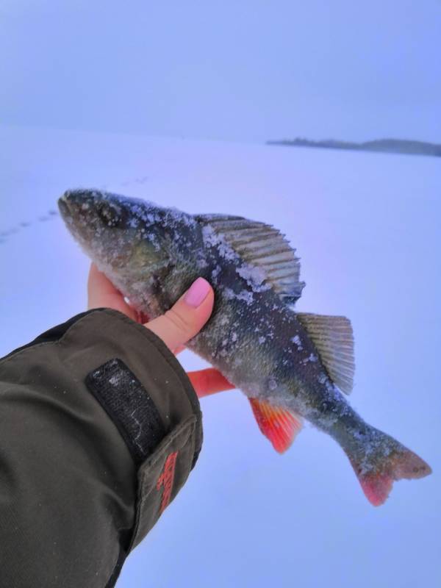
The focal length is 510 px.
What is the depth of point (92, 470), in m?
0.24
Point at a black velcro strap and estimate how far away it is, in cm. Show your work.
Position in the image: (128, 406)
Opposite edges: (102, 364), (153, 450)
Span in the image = √((153 − 102)² + (450 − 364)²) = 100 px
Actual span ≈ 5.0 cm
Distance from the camera = focal length × actual span / span in the image = 510 × 5.0 / 100 = 25.5 cm
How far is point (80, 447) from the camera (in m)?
0.24
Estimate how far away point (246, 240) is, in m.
0.35
